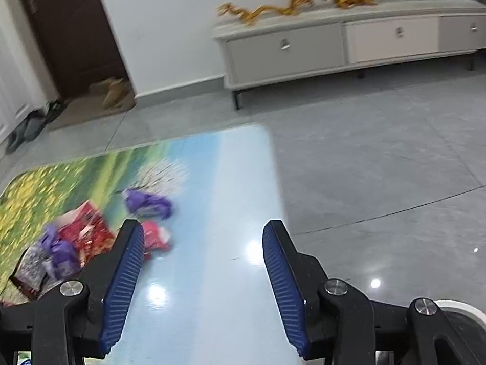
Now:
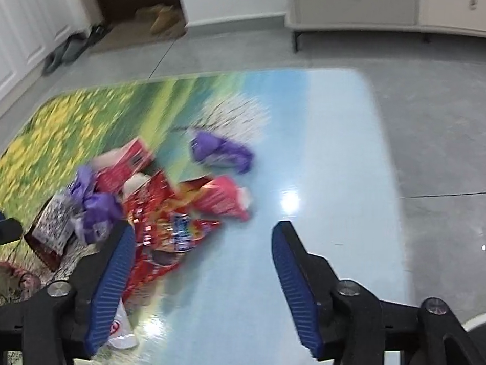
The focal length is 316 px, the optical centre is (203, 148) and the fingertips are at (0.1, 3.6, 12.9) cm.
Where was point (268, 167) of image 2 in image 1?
[185, 212]
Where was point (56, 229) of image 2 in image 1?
[32, 271]
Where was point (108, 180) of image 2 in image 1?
[68, 234]
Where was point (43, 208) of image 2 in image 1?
[21, 257]
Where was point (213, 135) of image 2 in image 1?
[142, 192]
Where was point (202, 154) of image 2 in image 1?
[134, 208]
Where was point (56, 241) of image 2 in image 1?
[33, 280]
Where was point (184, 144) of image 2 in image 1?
[122, 202]
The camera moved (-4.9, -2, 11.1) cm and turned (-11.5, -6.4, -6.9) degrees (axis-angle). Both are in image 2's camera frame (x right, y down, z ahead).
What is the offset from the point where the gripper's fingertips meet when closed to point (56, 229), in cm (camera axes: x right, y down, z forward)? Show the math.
Same point in image 1: (32, 271)
Lens distortion: too large to triangulate
Depth ~ 28.8 cm
Right of the camera ~ -14.9 cm
Down from the camera ~ 8.2 cm
From the fingertips = (right, down, depth) - fingertips = (-14.9, 8.2, 28.8) - (0.1, 3.6, 12.9) = (-15.0, 4.6, 15.9) cm
Would closing now pinch that exact spot? no
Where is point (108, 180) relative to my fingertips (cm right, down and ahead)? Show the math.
Same point in image 1: (68, 234)
Lens distortion: too large to triangulate
Depth ~ 33.6 cm
Right of the camera ~ -10.5 cm
Down from the camera ~ 3.6 cm
From the fingertips = (right, down, depth) - fingertips = (-10.5, 3.6, 33.6) - (0.1, 3.6, 12.9) = (-10.6, 0.0, 20.7) cm
Would closing now pinch that exact spot? no
